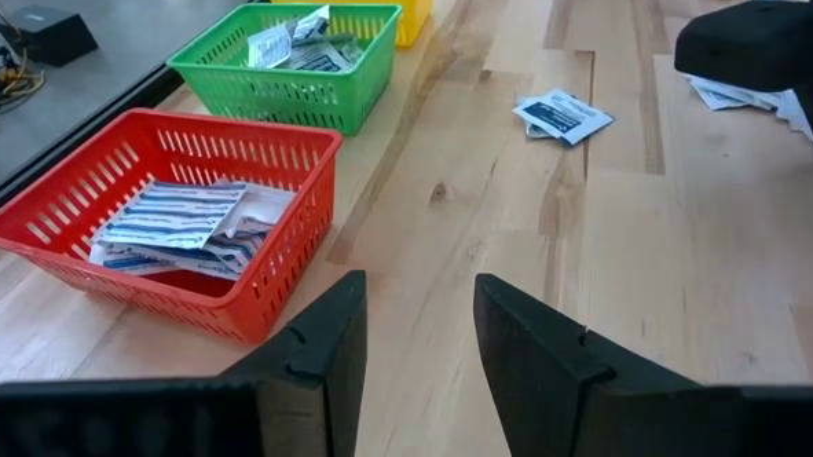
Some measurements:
Do you know how far the fingertips are from the green basket at (326,99)? A rough figure will do.
Roughly 0.22 m.
what sideways move puts the gripper in line with the red basket at (169,147)? A rough figure will do.
Left by 0.15 m.
Please estimate how far the red basket at (169,147) lies ahead of the gripper tips along its pointing axis. A rough figure will do.
Roughly 0.18 m.
